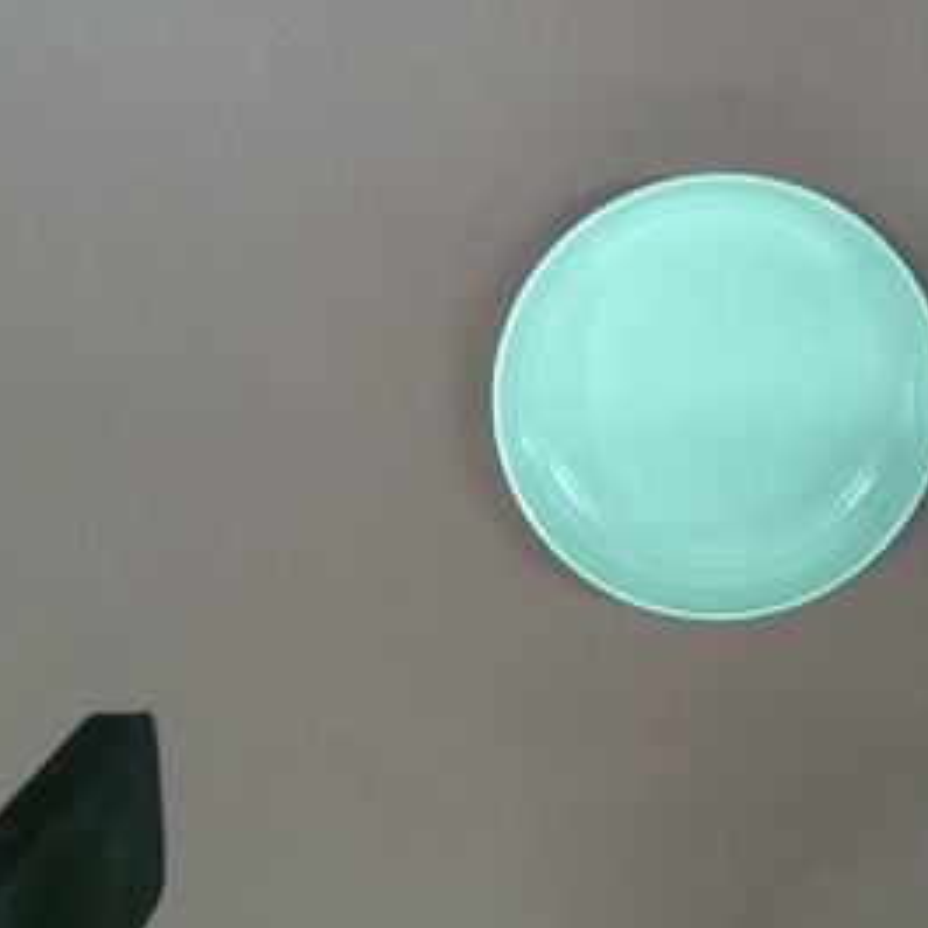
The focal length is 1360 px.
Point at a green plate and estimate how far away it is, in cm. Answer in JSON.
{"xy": [719, 400], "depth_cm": 61.6}
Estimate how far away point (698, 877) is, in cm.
65.3
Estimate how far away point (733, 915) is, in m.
0.656
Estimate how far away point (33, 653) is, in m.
0.625
